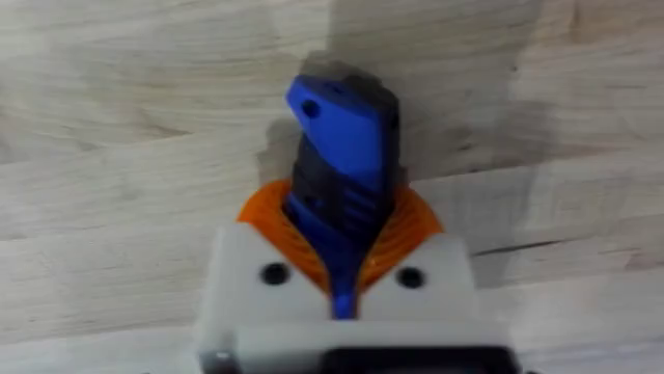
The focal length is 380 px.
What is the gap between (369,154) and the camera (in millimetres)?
159

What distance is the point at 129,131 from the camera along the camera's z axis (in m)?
0.18

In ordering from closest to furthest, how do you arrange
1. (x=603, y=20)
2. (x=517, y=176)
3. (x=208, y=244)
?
(x=603, y=20)
(x=517, y=176)
(x=208, y=244)

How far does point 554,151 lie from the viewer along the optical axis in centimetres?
19.0

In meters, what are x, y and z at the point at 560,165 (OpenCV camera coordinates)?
(0.115, -0.008, 0.194)

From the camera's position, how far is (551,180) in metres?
0.20

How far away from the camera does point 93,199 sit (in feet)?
0.66

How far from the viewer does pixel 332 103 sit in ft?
0.52

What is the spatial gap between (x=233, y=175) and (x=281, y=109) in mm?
44

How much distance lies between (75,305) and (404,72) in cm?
24.7

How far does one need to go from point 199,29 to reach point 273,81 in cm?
3.6

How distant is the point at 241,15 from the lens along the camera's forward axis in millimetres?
156

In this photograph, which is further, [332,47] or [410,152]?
[410,152]

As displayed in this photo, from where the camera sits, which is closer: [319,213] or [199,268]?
[319,213]

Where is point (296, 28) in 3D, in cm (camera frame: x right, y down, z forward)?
(-1.7, -6.4, 15.9)

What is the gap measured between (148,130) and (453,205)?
0.524ft

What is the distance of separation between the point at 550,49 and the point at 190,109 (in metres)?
0.16

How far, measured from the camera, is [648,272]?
233mm

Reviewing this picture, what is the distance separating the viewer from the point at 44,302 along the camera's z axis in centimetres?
24.1

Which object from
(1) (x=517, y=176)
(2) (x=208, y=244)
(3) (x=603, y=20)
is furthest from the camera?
(2) (x=208, y=244)

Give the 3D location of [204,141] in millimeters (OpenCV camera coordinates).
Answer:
(-64, -19, 185)

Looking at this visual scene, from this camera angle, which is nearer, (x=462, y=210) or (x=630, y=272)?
(x=462, y=210)

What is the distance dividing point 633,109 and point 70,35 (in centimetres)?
25.4
